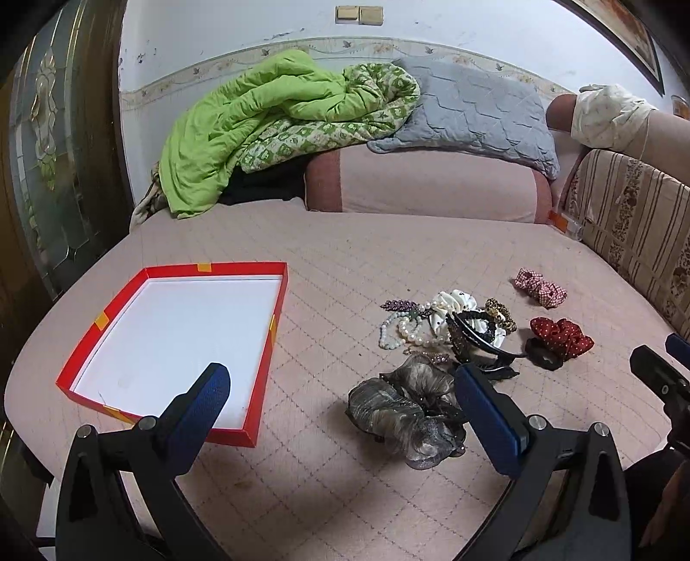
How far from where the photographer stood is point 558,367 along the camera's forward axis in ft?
0.750

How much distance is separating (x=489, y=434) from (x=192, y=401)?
4.03 inches

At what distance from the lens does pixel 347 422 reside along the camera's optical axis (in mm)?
206

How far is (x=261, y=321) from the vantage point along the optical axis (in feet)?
1.000

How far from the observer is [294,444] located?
186mm

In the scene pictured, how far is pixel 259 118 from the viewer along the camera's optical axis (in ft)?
2.122

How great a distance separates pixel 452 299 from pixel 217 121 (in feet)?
2.567

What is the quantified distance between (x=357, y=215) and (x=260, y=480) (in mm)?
595

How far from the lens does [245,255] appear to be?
18.21 inches

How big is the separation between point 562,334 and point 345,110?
0.698 metres

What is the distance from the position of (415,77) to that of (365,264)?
647 millimetres

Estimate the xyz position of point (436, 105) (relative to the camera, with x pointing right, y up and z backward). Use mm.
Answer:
(265, 524, -593)

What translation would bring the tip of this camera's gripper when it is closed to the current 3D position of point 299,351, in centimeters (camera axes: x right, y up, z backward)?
(-4.7, -3.3, -14.7)

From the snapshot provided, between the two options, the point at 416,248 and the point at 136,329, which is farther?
the point at 416,248

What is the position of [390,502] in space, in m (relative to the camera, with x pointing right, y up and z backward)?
(0.035, -0.157, -0.146)

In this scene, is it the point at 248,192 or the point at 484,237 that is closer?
the point at 484,237

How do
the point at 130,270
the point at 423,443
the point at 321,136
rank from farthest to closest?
1. the point at 321,136
2. the point at 130,270
3. the point at 423,443

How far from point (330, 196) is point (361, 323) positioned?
1.552 feet

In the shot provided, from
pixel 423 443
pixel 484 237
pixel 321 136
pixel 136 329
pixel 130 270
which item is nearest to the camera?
pixel 423 443

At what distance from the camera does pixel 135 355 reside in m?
0.238

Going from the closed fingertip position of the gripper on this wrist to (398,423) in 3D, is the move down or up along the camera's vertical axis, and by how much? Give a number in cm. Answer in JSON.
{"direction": "down", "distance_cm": 4.7}

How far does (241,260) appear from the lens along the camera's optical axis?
0.445m

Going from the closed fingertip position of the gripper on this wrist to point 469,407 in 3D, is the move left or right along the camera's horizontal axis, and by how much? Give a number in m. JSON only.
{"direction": "right", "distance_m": 0.050}

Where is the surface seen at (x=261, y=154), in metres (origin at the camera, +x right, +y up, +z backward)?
(-0.232, 0.376, -0.653)

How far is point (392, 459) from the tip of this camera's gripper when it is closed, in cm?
11.6

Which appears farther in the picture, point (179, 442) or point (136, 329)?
point (136, 329)

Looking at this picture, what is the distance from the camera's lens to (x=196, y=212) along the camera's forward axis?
629 mm
